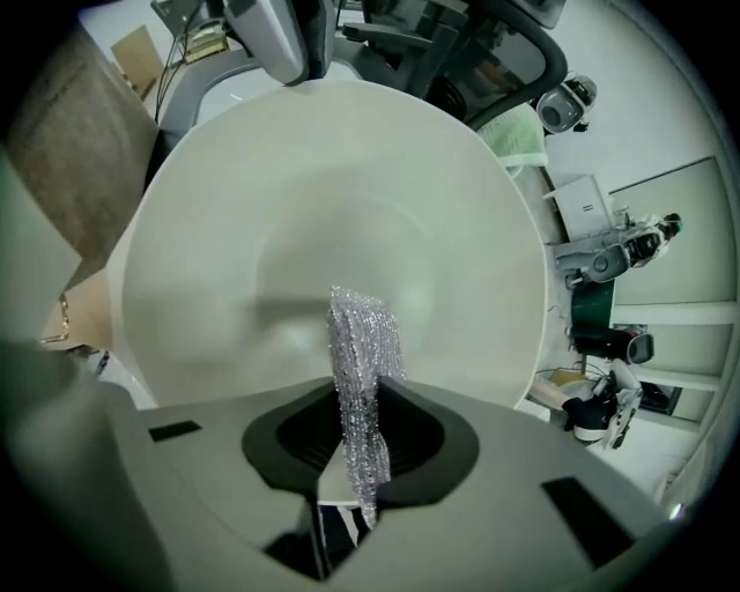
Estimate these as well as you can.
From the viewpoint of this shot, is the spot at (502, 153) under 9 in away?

No.

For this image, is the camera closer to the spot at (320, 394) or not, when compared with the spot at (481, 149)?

Yes.

